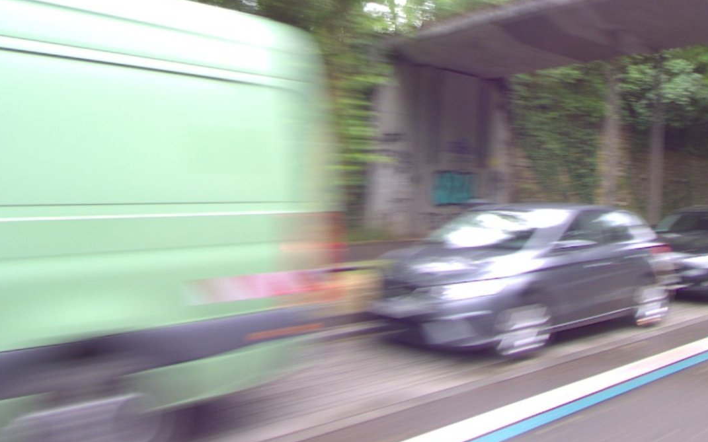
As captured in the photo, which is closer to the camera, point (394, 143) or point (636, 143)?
point (394, 143)

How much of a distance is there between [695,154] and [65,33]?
3120 cm

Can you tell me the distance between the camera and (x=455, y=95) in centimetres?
1721

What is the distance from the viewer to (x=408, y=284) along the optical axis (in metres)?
6.25

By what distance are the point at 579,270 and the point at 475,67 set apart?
37.8ft

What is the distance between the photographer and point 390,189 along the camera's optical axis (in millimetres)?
16315

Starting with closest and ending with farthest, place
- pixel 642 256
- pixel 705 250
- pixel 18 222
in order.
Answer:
pixel 18 222 < pixel 642 256 < pixel 705 250

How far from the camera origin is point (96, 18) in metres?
3.37

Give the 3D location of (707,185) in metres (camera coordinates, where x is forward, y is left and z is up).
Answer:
(29.81, -16.31, 1.57)

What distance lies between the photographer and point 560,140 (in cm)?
2203

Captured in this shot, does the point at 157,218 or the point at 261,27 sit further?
the point at 261,27

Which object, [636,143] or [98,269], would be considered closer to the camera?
[98,269]

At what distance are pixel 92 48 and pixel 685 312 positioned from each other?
7963 millimetres

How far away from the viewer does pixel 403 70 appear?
642 inches

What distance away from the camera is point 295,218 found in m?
4.12

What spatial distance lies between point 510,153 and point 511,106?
1.35 m

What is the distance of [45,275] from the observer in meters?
3.13

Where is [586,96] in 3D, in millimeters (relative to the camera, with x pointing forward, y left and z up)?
(22494, -8126, 4203)

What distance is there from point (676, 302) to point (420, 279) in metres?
5.22

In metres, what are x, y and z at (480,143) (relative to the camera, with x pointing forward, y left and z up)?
(18.17, -3.56, 2.11)

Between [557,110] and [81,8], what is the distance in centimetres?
2030

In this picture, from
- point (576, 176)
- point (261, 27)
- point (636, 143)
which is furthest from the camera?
point (636, 143)

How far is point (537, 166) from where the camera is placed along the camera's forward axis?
21.0 m
